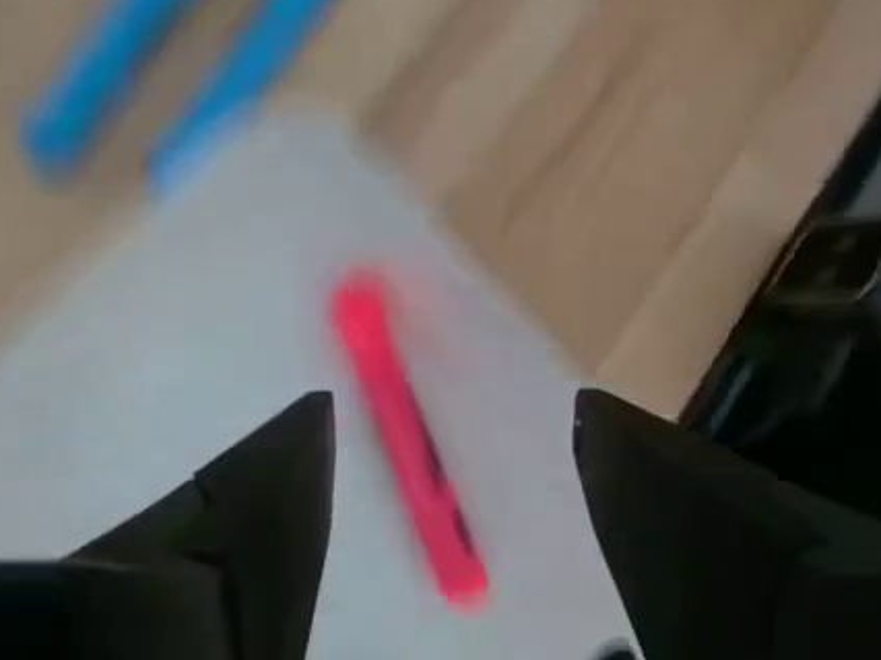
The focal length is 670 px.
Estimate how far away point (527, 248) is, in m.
0.274
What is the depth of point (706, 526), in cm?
6.9
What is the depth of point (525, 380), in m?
0.271
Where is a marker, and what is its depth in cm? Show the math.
Position in the image: (407, 434)
Endpoints: (349, 275), (463, 606)
Size in pixels = √((463 - 349)² + (606 - 275)²) = 350 px
Actual size ≈ 13.4 cm
Depth = focal length × actual size / size in pixels = 670 × 13.4 / 350 = 25.7 cm
